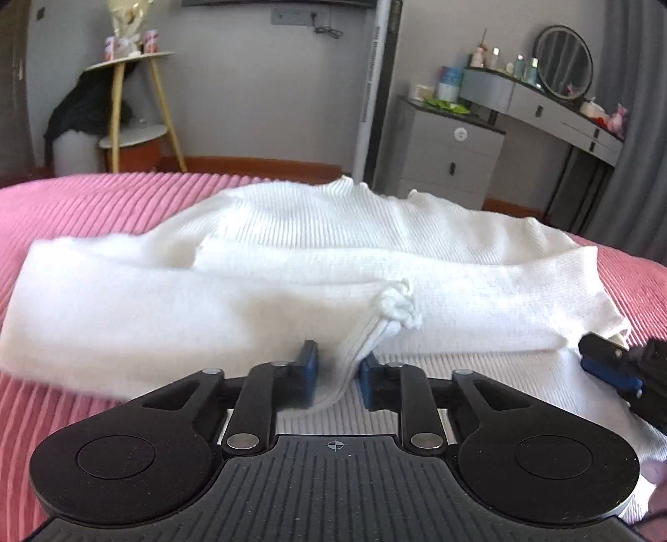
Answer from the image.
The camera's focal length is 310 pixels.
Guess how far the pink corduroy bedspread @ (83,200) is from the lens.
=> Estimated at 0.267 m.
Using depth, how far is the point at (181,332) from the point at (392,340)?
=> It's about 0.115 m.
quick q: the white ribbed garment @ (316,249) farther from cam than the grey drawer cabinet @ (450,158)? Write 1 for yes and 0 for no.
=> 0
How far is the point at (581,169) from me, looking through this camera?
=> Roughly 1.338 m.
